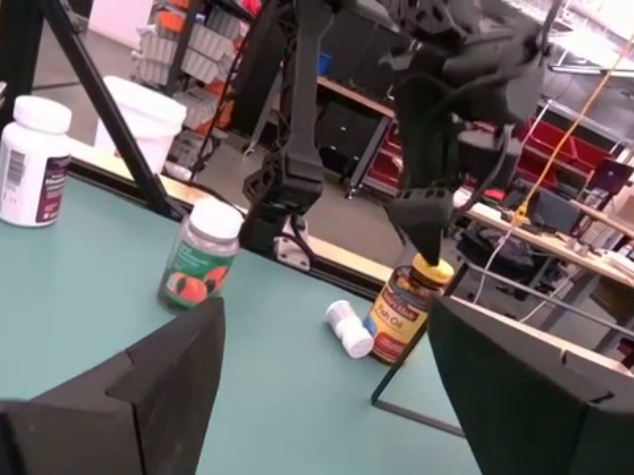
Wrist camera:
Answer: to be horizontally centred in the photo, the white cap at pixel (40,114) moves right.
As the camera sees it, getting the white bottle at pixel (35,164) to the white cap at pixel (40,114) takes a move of 1 cm right, 5 cm up and 1 cm back.
